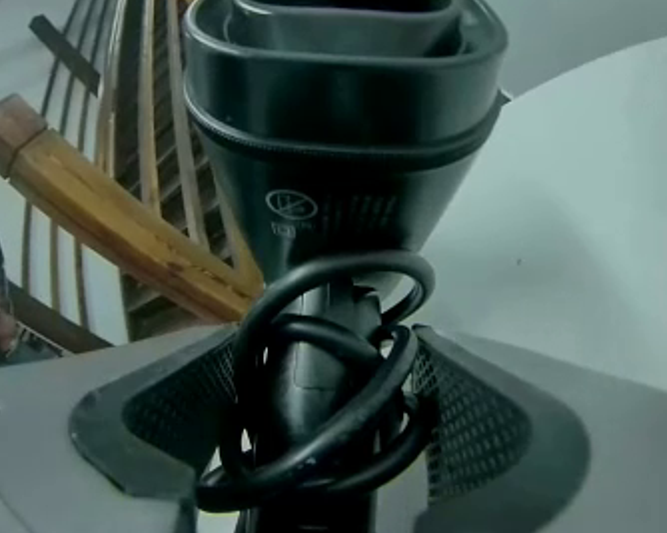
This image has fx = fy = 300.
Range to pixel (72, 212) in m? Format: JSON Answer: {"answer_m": 0.657}
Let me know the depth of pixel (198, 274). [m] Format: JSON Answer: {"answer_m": 0.953}
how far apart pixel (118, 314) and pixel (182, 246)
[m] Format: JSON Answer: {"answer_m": 1.423}
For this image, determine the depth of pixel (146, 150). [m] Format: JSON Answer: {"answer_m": 0.930}
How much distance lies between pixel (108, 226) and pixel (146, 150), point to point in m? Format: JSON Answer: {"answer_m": 0.380}
